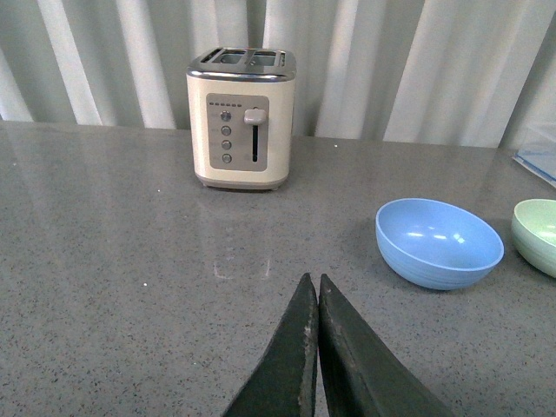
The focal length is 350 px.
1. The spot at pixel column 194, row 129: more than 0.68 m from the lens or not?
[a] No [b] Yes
a
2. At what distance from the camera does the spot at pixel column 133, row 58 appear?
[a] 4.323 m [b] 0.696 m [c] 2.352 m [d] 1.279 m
b
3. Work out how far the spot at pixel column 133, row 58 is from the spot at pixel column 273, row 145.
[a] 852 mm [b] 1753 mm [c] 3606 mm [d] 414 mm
d
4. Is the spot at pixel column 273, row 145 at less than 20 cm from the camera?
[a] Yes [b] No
b
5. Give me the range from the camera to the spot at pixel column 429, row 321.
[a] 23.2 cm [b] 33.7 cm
b
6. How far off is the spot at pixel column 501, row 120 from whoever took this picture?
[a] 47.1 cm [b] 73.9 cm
b
